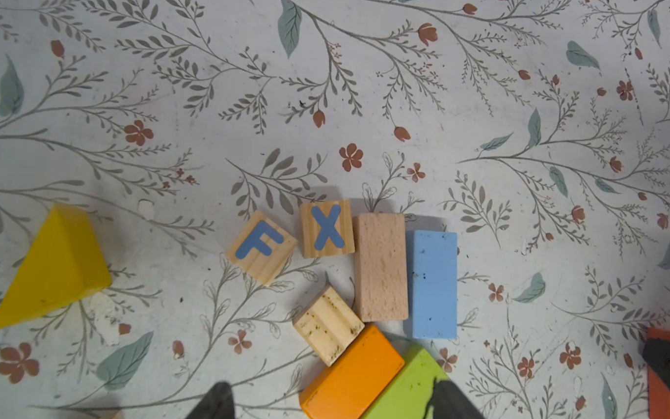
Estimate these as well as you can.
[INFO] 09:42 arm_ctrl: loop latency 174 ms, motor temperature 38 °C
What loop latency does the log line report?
174 ms
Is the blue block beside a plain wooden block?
Yes, a plain wooden block stands right next to the blue one.
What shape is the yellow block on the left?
A triangular wedge
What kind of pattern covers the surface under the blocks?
Floral
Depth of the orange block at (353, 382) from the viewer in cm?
18.5
